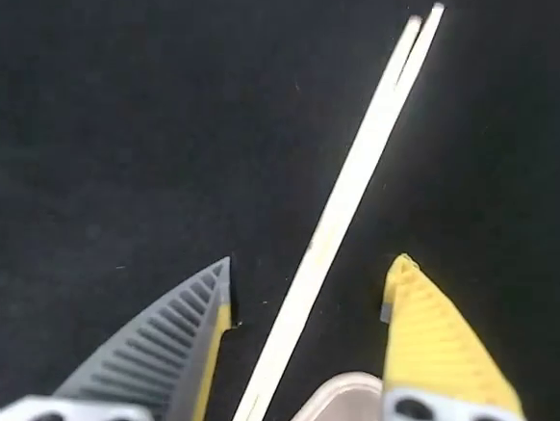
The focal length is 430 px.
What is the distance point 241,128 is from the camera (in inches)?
6.44

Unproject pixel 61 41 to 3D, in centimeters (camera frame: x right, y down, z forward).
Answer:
(-7.6, -5.9, 15.0)

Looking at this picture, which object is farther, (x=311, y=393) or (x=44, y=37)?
(x=311, y=393)

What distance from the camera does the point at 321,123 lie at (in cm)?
16.9

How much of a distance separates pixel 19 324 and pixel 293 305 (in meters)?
0.106

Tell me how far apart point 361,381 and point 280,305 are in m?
0.050

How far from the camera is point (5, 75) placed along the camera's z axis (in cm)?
14.9

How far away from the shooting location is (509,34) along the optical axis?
17.4 cm

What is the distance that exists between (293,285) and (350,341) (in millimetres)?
35

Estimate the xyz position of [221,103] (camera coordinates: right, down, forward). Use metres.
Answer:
(-0.022, -0.040, 0.161)

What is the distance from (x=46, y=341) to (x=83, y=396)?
0.103 m

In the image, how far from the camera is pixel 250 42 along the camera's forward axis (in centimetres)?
16.0

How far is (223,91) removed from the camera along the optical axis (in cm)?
16.1

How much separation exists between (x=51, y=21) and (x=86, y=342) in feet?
0.388

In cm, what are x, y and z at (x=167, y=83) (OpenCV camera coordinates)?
(-4.1, -4.6, 15.7)

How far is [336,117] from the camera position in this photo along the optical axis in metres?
0.169

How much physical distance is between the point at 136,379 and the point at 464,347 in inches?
2.70

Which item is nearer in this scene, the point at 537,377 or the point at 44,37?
the point at 44,37

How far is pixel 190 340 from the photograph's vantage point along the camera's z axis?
98 mm

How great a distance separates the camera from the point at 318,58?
165 mm
